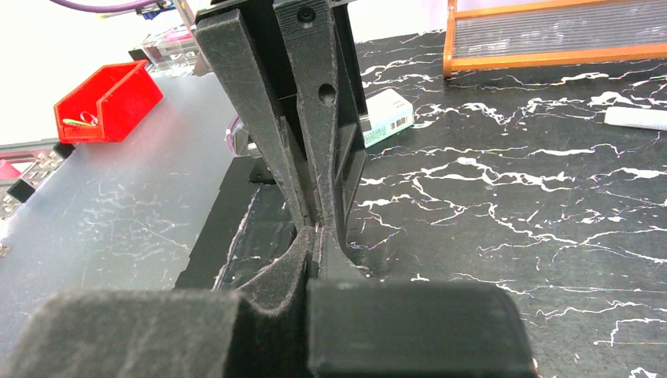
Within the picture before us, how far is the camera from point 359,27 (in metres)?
0.670

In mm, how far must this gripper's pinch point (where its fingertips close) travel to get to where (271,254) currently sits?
236

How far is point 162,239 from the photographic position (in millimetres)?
423

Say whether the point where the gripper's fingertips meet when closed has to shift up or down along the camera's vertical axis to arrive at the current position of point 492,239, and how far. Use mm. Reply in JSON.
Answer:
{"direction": "down", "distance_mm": 27}

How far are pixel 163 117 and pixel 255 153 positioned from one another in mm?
278

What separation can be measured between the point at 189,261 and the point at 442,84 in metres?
0.422

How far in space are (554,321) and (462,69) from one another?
1.181 ft

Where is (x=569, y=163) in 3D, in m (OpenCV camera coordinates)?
(0.250, -0.031, 0.358)

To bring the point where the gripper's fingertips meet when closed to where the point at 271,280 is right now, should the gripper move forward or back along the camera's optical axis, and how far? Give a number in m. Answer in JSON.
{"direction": "back", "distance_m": 0.065}

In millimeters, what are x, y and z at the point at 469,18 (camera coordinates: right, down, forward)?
(237, -305, 595)

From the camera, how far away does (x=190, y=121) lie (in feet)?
2.000

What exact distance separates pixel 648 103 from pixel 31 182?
932 millimetres

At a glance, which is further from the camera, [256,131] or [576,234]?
[576,234]

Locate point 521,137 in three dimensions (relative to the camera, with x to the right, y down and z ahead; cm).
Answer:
(22.0, -6.5, 39.8)

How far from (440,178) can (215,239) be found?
0.883 feet

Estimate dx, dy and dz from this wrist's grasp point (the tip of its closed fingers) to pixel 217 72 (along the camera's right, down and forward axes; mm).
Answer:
(-44, -71, 3)

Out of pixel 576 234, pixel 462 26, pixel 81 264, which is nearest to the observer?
pixel 576 234

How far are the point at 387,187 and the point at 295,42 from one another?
268 millimetres

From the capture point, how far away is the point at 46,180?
597mm

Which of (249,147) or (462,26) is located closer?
(249,147)

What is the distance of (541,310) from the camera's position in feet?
0.884

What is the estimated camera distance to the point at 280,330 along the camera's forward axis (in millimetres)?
53

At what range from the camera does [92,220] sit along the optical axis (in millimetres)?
486

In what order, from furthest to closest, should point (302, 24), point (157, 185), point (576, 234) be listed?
point (157, 185), point (576, 234), point (302, 24)

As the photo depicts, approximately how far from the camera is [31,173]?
62.6cm

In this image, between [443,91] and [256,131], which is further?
[443,91]

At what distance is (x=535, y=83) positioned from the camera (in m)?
0.459
